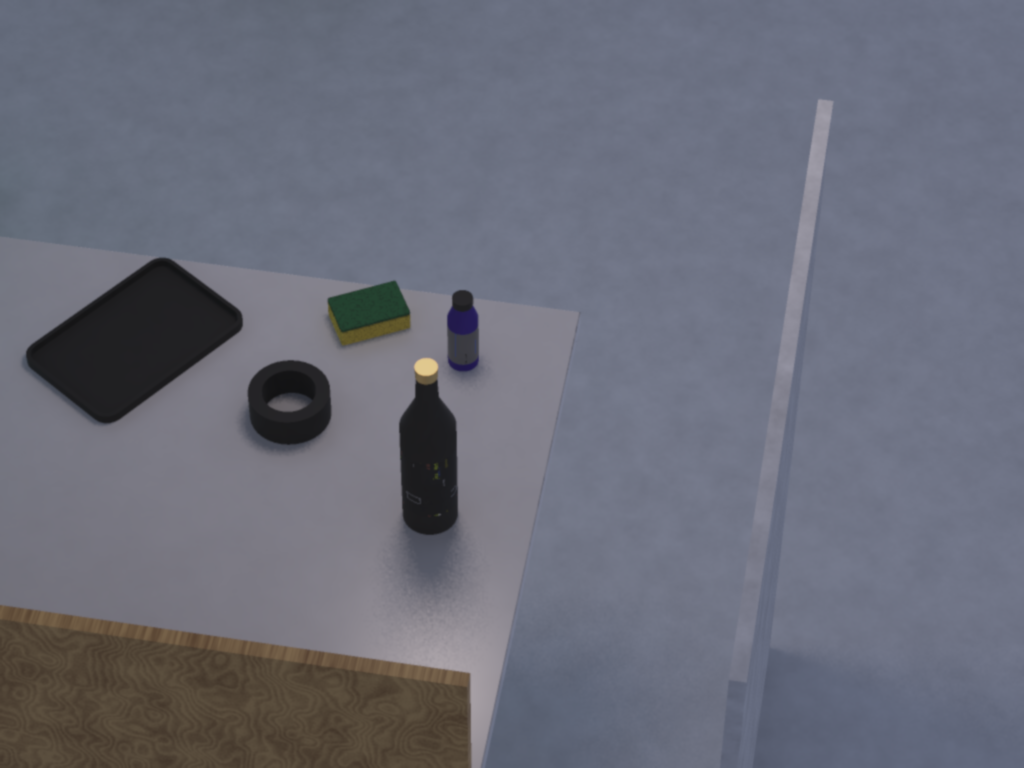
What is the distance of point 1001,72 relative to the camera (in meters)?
5.725

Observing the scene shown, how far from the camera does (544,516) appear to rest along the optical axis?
499.6cm

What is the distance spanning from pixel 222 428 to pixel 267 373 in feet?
0.326

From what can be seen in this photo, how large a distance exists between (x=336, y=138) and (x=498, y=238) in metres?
0.405

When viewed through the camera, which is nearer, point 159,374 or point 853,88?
point 159,374

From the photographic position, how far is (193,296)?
4.288m

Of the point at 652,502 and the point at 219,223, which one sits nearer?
the point at 652,502

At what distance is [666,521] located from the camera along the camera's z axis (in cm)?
499.0

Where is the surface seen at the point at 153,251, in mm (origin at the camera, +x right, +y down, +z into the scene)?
(-656, -243, 5402)

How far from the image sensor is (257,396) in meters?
4.102

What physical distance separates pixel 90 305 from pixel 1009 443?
1.709 m

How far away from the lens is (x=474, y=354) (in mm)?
4181

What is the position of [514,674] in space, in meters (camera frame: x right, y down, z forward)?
(0.004, 0.471, 4.780)

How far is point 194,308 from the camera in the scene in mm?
4273

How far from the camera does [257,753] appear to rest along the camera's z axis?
356.1 centimetres

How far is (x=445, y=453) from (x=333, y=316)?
1.404 feet

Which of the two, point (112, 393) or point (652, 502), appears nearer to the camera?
point (112, 393)
